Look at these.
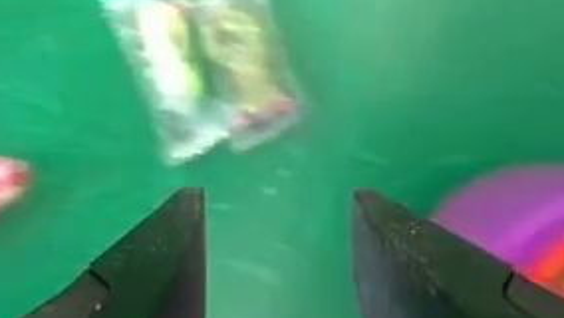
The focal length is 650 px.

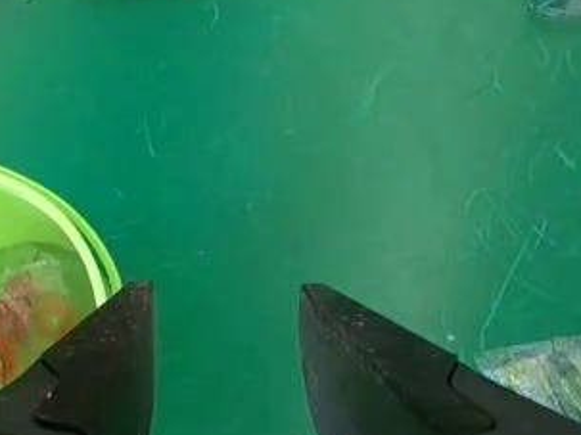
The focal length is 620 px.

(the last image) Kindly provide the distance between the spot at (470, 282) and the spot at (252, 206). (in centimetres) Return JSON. {"value_cm": 13.1}
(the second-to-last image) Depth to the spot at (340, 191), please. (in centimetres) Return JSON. {"value_cm": 28.8}
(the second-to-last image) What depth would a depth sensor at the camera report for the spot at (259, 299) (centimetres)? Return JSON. {"value_cm": 29.5}
